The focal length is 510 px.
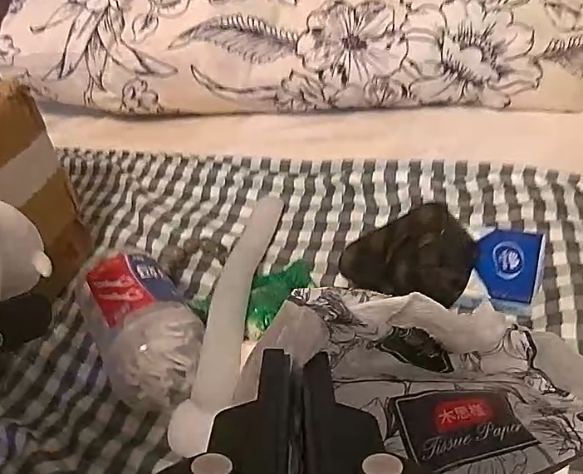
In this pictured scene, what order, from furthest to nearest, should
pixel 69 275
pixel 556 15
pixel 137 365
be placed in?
1. pixel 556 15
2. pixel 69 275
3. pixel 137 365

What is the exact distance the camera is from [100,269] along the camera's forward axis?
29.4 cm

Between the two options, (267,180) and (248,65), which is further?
(248,65)

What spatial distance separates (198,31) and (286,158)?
0.165m

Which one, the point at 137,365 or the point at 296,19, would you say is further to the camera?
the point at 296,19

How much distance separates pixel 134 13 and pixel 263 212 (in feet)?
0.945

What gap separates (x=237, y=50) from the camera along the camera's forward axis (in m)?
0.484

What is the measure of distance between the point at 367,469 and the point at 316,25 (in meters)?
0.457

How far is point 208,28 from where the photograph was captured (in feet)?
1.587

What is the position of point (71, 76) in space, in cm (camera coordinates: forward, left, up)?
(53.7, 25.6, 18.6)

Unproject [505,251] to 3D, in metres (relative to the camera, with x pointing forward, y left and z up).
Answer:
(0.295, -0.130, -0.009)

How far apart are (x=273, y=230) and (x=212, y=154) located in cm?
14.1

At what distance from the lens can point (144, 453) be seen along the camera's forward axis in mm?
258

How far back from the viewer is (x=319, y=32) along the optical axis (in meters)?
0.465

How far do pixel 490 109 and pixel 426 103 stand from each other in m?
0.067

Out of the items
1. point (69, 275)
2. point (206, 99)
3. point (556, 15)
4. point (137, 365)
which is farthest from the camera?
point (206, 99)

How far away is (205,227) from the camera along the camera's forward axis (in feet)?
1.306

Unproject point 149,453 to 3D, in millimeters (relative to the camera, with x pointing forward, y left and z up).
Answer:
(257, 78, -119)

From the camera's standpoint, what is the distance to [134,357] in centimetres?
25.9

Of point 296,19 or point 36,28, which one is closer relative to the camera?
point 296,19

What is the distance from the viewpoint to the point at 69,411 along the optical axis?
28.8 centimetres

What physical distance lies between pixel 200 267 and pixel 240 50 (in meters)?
0.237

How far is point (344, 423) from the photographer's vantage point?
0.312 feet
